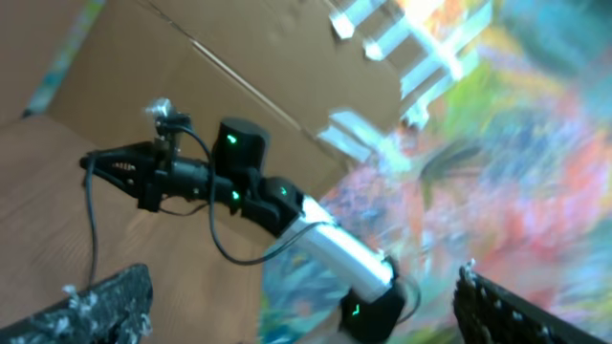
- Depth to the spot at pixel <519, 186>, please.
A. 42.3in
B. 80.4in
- A. 42.3in
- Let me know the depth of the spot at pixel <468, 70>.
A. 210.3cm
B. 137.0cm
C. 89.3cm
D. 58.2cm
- C. 89.3cm
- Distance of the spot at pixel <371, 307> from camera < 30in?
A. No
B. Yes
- B. Yes
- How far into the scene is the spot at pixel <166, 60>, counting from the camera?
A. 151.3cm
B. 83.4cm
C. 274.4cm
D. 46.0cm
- B. 83.4cm
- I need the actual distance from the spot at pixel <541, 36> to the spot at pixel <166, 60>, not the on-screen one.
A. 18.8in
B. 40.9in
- B. 40.9in
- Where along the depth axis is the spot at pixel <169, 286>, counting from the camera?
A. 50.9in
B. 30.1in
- B. 30.1in
